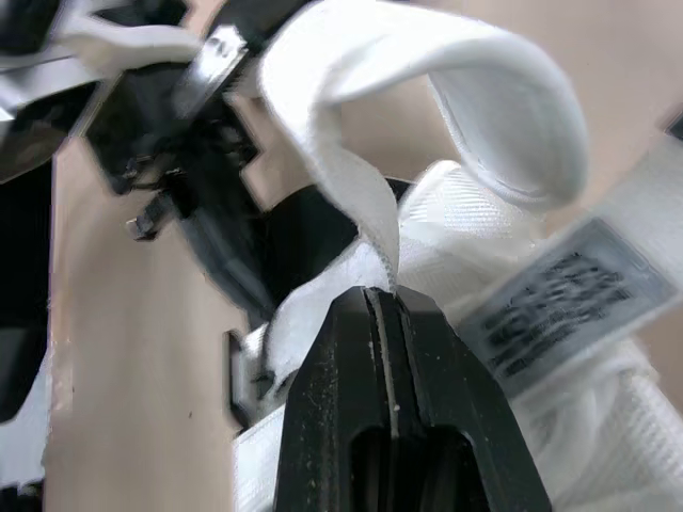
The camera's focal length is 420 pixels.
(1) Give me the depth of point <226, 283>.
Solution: It's roughly 15.7 cm from the lens.
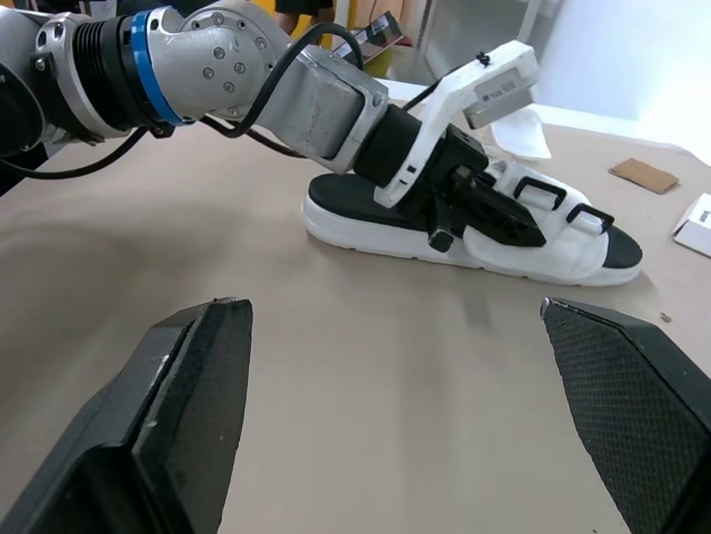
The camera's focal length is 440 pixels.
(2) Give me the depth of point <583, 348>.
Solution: It's roughly 8.6 cm from the lens.
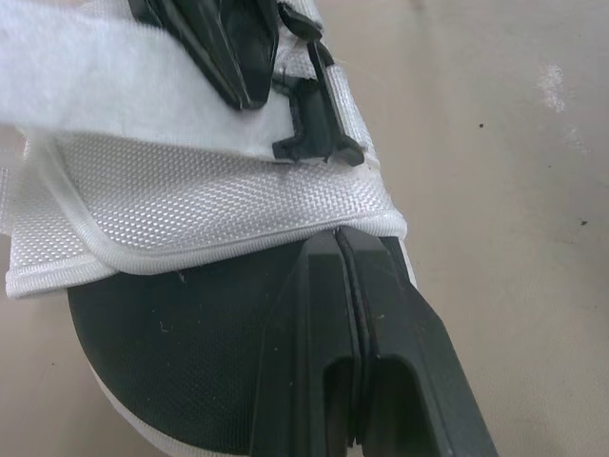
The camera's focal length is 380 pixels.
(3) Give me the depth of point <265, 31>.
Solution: It's roughly 8.5 cm from the lens.
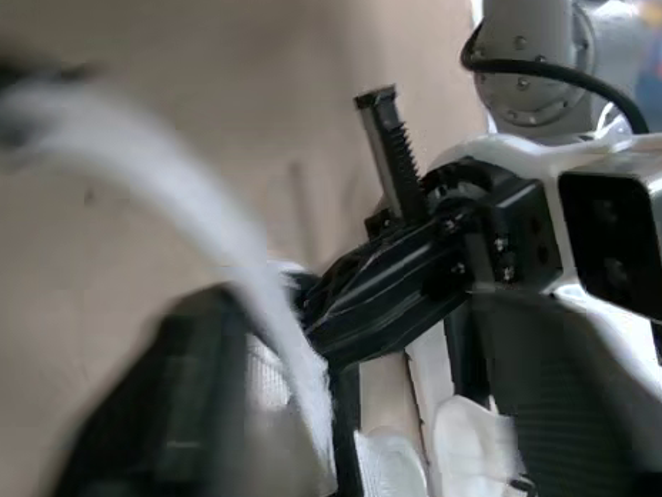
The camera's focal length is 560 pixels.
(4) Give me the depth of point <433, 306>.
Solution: It's roughly 16.6 cm from the lens.
